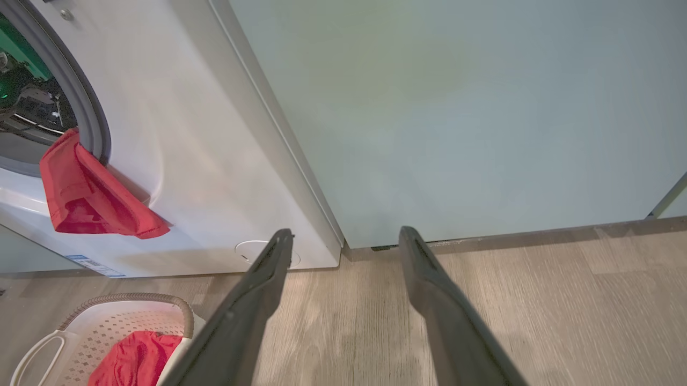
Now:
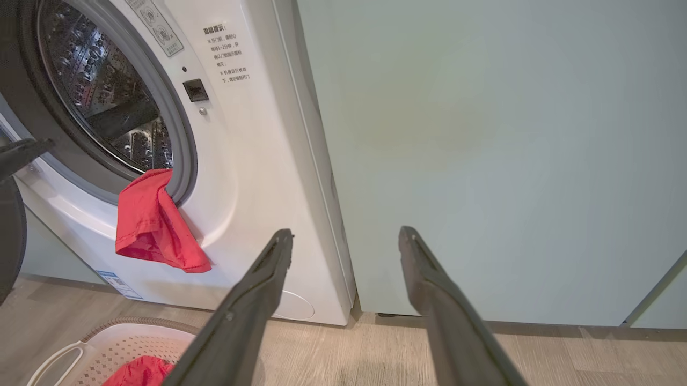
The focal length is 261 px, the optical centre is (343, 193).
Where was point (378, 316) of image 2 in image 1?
[371, 251]
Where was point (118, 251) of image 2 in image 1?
[57, 228]
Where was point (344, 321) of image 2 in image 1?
[336, 263]
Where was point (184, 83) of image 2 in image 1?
out of view
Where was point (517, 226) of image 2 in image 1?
[523, 105]
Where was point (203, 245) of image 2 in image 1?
[150, 205]
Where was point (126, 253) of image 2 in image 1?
[70, 229]
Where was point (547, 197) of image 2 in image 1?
[565, 50]
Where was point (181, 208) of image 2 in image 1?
[109, 165]
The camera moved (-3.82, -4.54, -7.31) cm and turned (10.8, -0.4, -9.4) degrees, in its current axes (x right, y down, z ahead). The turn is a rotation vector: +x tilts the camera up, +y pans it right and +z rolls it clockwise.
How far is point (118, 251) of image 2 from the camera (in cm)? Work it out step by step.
Same point in image 1: (57, 228)
Lens distortion: too large to triangulate
Depth ≈ 41.0 cm
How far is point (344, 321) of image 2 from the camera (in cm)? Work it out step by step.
Same point in image 1: (336, 263)
Lens distortion: small
With the camera's turn undone = (336, 263) rotated by (-10.8, 0.4, 9.4) degrees = (321, 317)
Disparity in x = 321 - 344 = -23 px
Pixels from centre = 321 - 343 = -22 px
Depth = (focal length * move right - pixels from centre * move ahead) / disparity = (261 * (-3.82) - (-22) * (-7.31)) / (-23) = (-997.02 - 160.82) / (-23) = -1157.84 / (-23) = 50.3 cm
